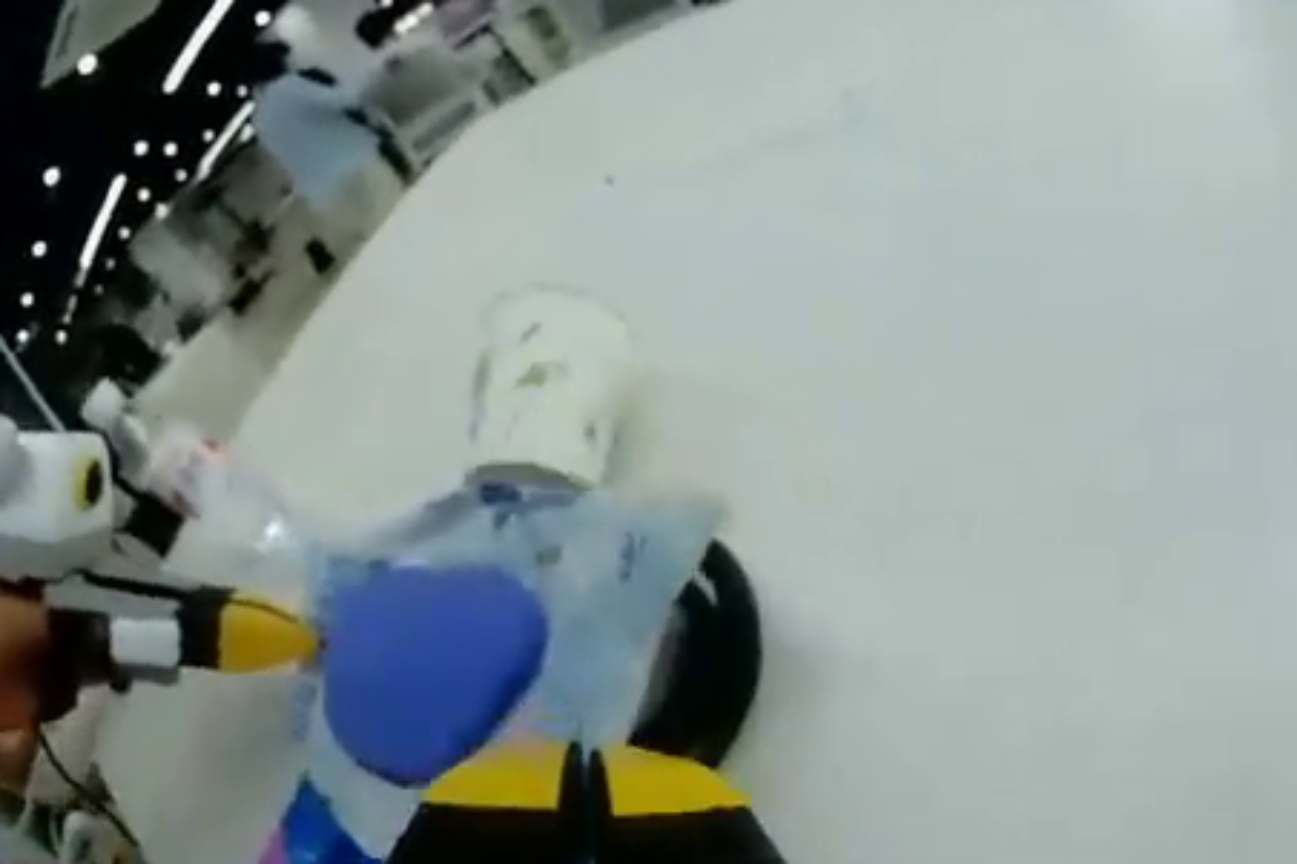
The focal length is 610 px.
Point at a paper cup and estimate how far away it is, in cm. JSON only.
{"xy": [552, 383], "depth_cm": 22.7}
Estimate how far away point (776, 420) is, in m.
0.219
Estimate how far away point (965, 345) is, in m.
0.185
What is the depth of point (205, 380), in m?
1.786
